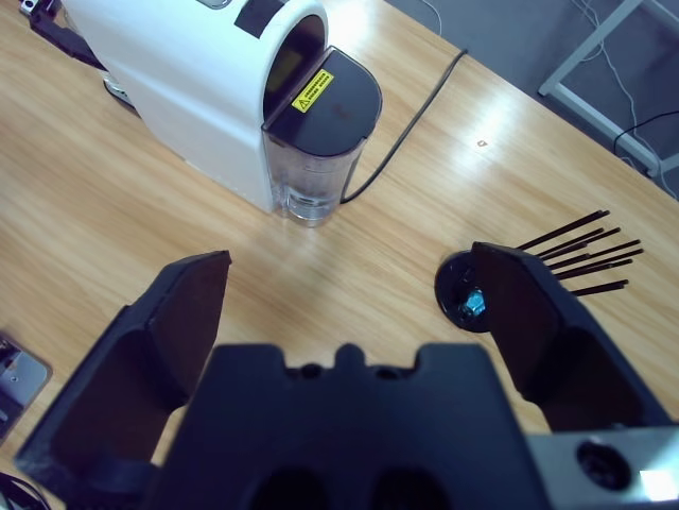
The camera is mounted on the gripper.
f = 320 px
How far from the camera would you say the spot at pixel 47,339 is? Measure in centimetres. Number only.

32.7

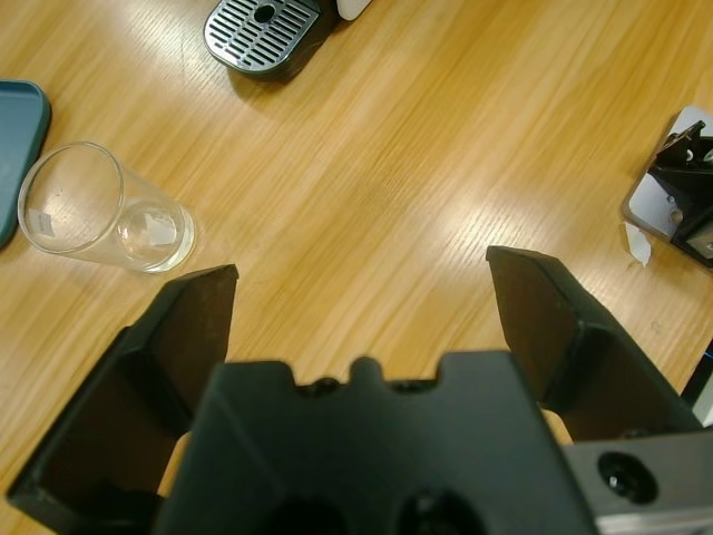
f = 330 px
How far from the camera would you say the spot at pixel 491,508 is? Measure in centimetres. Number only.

3.9

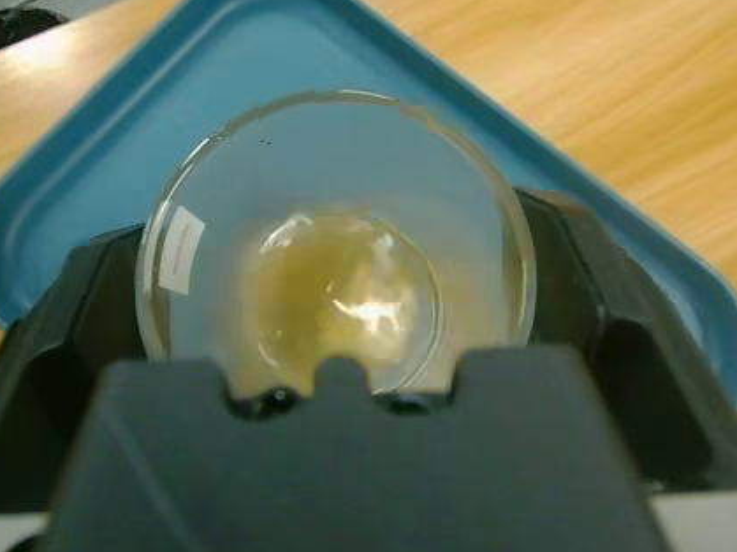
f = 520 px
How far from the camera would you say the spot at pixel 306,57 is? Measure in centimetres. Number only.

19.7

